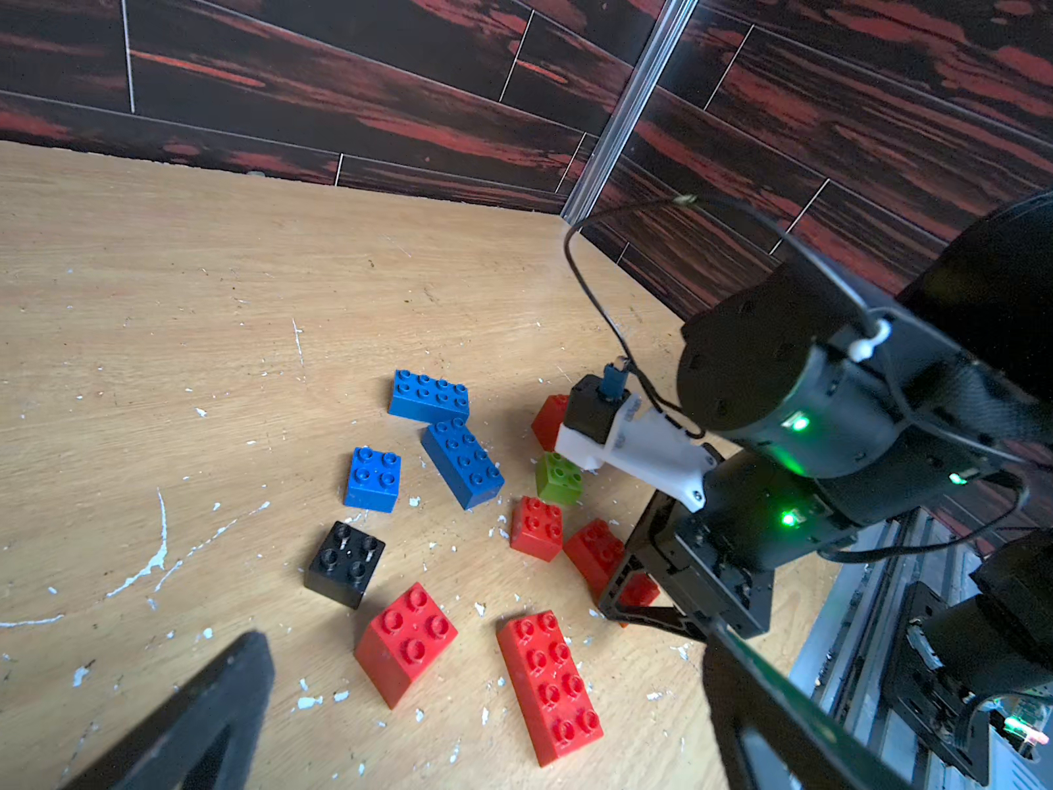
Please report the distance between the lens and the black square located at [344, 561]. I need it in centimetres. 23.7 centimetres.
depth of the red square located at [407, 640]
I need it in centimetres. 20.6 centimetres.
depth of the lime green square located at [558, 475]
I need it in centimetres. 34.1 centimetres.
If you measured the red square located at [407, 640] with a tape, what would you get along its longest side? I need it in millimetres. 47 millimetres.
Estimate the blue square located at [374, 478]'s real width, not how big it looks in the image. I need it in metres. 0.032 metres.
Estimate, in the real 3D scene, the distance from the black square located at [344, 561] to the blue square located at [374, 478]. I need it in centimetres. 5.5 centimetres.
